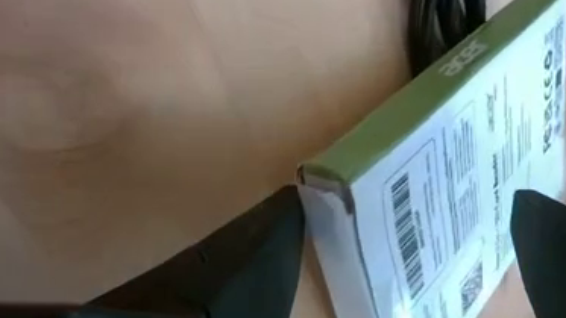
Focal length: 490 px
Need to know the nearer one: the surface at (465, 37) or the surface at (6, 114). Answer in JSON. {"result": "surface at (6, 114)"}
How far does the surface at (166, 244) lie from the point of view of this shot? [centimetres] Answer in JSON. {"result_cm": 10.1}
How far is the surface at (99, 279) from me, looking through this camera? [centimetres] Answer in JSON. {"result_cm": 9.3}
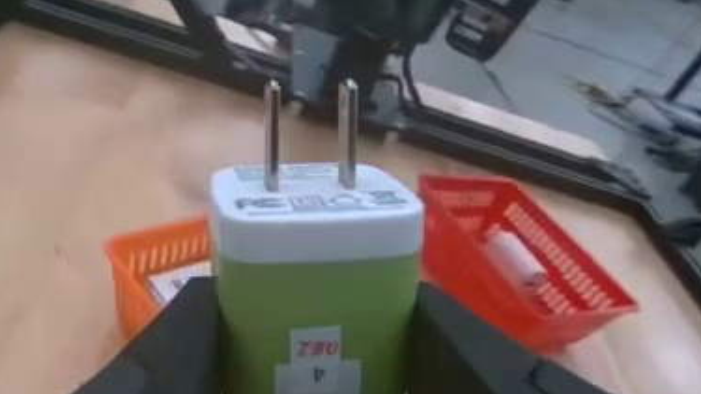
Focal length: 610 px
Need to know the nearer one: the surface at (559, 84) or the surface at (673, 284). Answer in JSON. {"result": "surface at (673, 284)"}
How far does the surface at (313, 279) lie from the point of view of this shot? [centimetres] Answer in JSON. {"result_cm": 8.9}
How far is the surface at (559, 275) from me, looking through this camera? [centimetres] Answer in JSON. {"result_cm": 51.4}
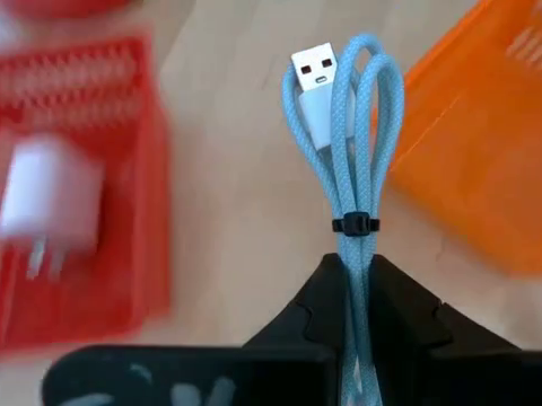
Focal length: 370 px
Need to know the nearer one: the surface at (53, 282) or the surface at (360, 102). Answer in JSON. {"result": "surface at (360, 102)"}
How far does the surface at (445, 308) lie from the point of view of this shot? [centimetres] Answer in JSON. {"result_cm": 6.6}
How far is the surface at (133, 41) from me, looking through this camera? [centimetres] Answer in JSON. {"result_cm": 19.2}
